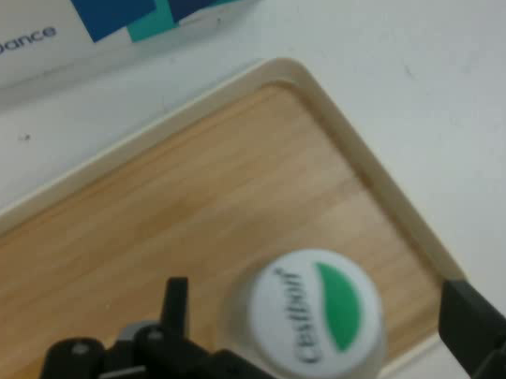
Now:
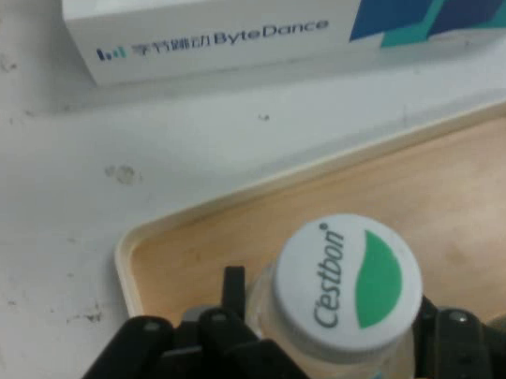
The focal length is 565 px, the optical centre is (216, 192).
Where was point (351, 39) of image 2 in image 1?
[96, 40]
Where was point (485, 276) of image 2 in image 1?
[257, 255]
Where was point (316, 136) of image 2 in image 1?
[78, 146]
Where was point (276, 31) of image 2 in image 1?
[3, 48]
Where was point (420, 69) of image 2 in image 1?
[175, 57]
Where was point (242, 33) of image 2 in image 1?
out of view
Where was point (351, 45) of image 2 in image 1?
[100, 45]
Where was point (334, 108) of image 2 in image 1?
[94, 113]
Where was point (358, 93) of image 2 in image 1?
[117, 93]
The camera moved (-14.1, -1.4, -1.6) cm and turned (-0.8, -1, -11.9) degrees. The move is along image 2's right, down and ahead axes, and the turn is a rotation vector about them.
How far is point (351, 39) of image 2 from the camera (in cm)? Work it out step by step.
Same point in image 1: (96, 40)
Lens distortion: small
With the camera's turn undone = (96, 40) rotated by (0.8, 1, 11.9) degrees = (140, 12)
Parallax in x = 140 - 351 = -211 px
Pixels from centre = 140 - 216 = -76 px
Depth = (focal length · move right - pixels from centre · move ahead) / parallax = (565 · (-14.1) - (-76) · (-1.6)) / (-211) = (-7966.5 - 121.6) / (-211) = -8088.1 / (-211) = 38.3 cm
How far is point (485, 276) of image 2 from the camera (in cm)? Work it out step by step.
Same point in image 1: (257, 255)
Lens distortion: small
With the camera's turn undone = (257, 255) rotated by (0.8, 1, 11.9) degrees = (254, 255)
Parallax in x = 254 - 485 = -231 px
Pixels from centre = 254 - 216 = 38 px
Depth = (focal length · move right - pixels from centre · move ahead) / parallax = (565 · (-14.1) - 38 · (-1.6)) / (-231) = (-7966.5 - (-60.8)) / (-231) = -7905.7 / (-231) = 34.2 cm
